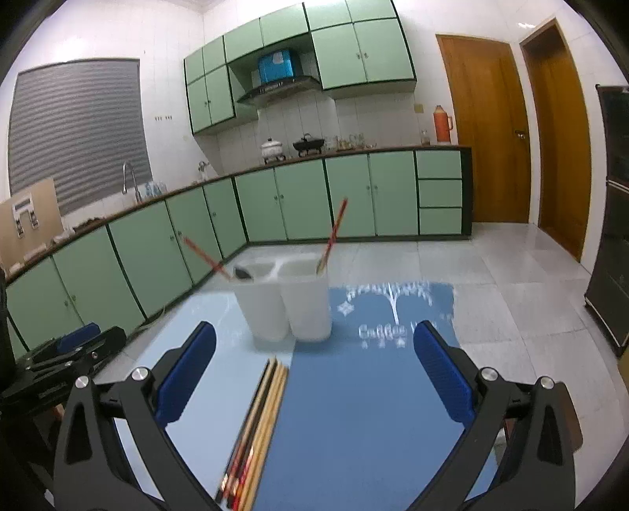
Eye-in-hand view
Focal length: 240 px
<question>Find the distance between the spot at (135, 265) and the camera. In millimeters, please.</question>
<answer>1257</answer>
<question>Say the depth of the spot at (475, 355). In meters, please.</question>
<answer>0.786</answer>
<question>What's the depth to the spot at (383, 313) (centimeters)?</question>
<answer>40.9</answer>
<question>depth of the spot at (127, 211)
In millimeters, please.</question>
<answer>1176</answer>
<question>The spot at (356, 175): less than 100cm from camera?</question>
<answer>nope</answer>
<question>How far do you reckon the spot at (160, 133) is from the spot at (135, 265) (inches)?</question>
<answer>58.4</answer>
